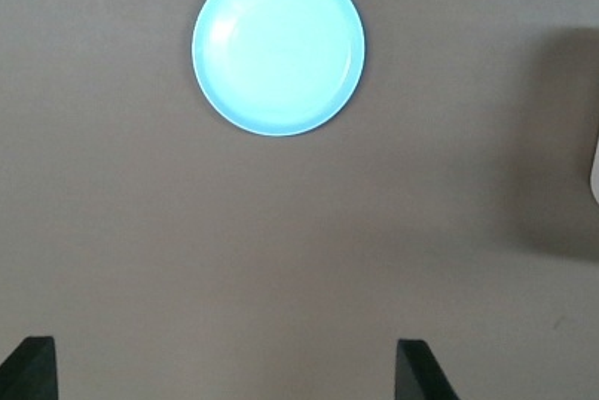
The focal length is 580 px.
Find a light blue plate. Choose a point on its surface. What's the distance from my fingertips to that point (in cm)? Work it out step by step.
Where the fingertips would meet: at (225, 371), depth ≈ 16.4 cm
Light blue plate: at (278, 46), depth ≈ 63.3 cm
Ahead = object depth - fingertip depth = 63.3 - 16.4 = 46.9 cm
Right of the fingertips ≈ 2.9 cm
Down from the fingertips ≈ -17.9 cm
Total distance = √(ahead² + right² + down²) = √(46.9² + 2.9² + (-17.9)²) = 50.3 cm
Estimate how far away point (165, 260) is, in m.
0.678
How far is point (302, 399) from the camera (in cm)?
69.5
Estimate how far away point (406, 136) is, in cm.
64.6
